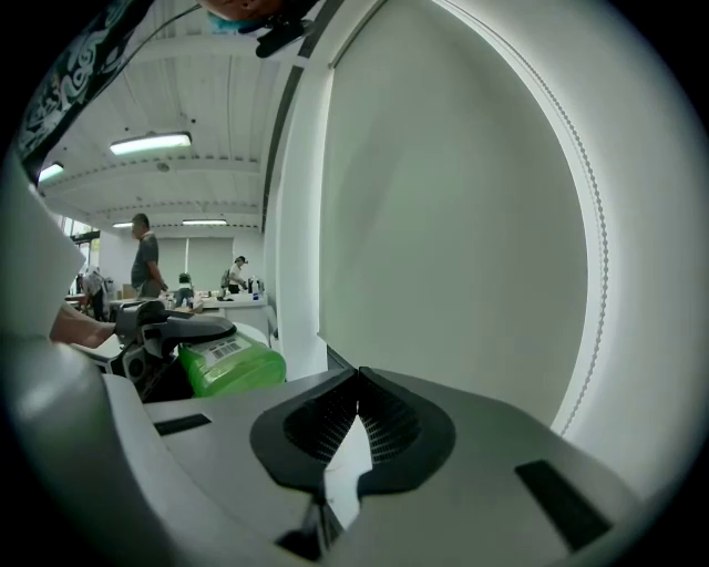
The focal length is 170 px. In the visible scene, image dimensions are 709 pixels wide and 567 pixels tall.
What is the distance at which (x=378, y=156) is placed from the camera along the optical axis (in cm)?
38.6

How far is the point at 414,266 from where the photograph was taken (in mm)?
313

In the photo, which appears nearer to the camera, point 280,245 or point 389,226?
point 389,226

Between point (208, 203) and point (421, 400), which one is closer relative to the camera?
point (421, 400)

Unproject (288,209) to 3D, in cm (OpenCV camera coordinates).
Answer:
(-32.5, -35.9, 72.8)

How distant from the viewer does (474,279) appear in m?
0.21

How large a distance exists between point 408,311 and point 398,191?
265 millimetres

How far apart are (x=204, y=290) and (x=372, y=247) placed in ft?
21.04

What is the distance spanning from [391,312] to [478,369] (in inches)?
8.29

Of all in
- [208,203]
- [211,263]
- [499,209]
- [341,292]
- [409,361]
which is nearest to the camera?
[499,209]

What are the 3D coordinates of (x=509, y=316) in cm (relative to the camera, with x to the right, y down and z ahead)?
(20.0, 4.2, 17.2)

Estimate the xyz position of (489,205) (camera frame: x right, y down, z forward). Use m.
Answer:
(0.186, -0.111, 0.184)

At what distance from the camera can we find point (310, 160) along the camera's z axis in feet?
2.46

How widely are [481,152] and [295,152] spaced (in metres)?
0.89

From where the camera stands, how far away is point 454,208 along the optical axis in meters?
0.23

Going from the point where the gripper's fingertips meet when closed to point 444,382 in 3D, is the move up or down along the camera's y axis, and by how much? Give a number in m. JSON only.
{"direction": "down", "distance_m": 0.123}

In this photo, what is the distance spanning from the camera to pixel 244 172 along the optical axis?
7.390 feet

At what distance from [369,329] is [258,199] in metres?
4.31

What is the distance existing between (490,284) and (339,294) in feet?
1.59

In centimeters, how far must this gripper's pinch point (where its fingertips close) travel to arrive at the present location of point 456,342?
22.0

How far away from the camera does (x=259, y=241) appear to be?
4.96 m

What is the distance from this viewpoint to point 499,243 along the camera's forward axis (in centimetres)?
18.0

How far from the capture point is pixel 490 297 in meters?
0.20

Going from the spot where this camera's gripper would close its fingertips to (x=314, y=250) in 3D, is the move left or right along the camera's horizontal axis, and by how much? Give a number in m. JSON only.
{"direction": "left", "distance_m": 0.200}

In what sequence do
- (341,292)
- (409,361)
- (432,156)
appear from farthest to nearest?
(341,292)
(409,361)
(432,156)

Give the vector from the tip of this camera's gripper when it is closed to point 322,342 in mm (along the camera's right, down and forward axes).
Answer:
(-167, 251, 726)

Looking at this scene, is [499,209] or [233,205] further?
[233,205]
